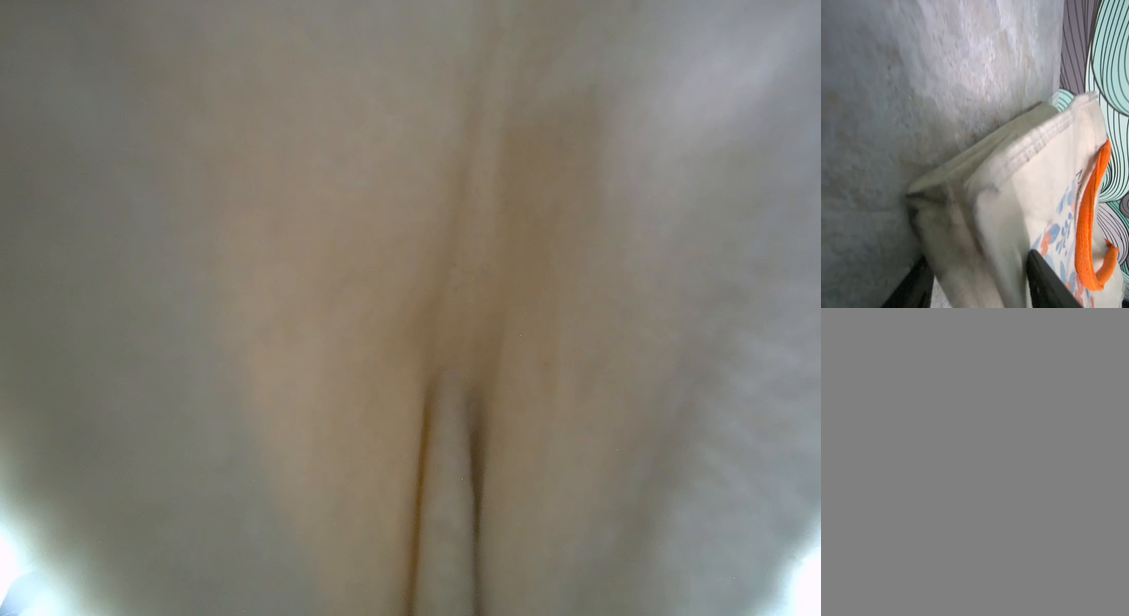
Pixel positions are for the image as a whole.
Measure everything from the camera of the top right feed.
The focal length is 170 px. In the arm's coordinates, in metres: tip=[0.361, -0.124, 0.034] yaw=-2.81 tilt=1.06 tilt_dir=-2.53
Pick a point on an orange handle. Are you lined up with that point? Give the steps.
Orange handle: at (1088, 213)
Going straight down, the gripper lands at: (980, 254)
Offset right in the picture ≈ 0.109 m
Offset up in the picture ≈ -0.015 m (measured in the arm's xy plane; from this camera angle, the point appears above the landing spot)
Picture right, in the arm's axes = (cos(yaw), sin(yaw)) = (cos(-2.81), sin(-2.81)) = (-0.946, -0.326)
Picture up, in the arm's axes = (-sin(yaw), cos(yaw)) = (0.326, -0.946)
Move = offset right × picture right + offset up × picture up = 0.109 × (-0.946, -0.326) + (-0.015) × (0.326, -0.946) = (-0.108, -0.021) m
Target = tip + move = (0.361, -0.124) + (-0.108, -0.021) = (0.253, -0.145) m
Distance to move = √((-0.108)² + (-0.021)²) = 0.110 m
Lined up (within 0.02 m)? 0.110 ≥ 0.02, so no
